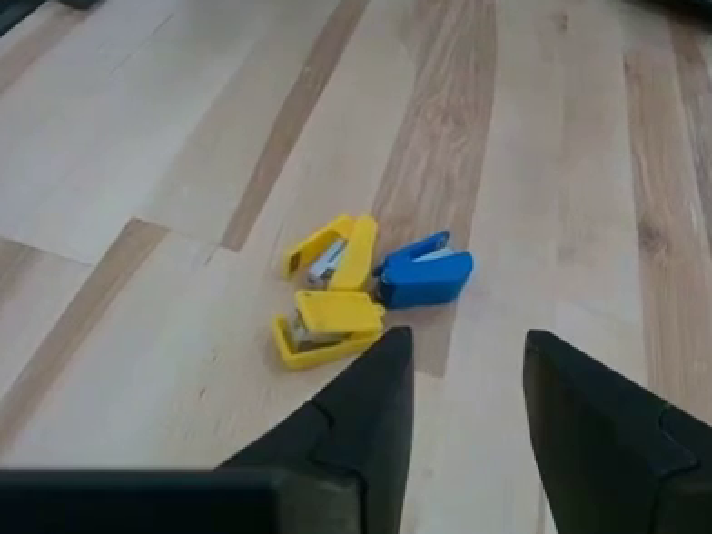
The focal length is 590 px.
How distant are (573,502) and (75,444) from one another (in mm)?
158

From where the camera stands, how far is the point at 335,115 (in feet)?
0.979

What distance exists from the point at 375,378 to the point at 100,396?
0.143 meters

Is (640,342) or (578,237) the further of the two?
(578,237)

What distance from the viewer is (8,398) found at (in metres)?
0.191

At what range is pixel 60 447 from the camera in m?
0.186

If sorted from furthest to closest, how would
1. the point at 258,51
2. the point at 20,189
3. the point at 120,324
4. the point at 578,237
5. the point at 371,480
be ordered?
the point at 258,51
the point at 578,237
the point at 20,189
the point at 120,324
the point at 371,480

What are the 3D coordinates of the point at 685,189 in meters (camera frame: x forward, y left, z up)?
(0.324, -0.191, 0.045)

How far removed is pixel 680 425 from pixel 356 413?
0.125ft

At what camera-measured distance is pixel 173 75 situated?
292mm

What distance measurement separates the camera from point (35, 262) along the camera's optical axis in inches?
8.65

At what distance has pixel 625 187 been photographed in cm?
31.3

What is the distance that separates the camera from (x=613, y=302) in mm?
262

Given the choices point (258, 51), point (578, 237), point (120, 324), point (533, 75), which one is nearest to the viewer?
point (120, 324)

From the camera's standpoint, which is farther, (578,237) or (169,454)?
(578,237)

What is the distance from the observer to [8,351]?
20.0 centimetres

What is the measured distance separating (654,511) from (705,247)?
0.288 metres

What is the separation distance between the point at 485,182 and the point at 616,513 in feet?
0.786

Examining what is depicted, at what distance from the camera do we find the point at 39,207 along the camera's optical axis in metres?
0.233

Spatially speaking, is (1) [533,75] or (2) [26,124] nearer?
(2) [26,124]

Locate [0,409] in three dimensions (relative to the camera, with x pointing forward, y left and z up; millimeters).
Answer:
(189, 106, -43)

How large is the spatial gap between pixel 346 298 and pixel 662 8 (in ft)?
1.386

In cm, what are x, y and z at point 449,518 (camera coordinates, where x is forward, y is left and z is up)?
(19.4, -3.1, -8.2)
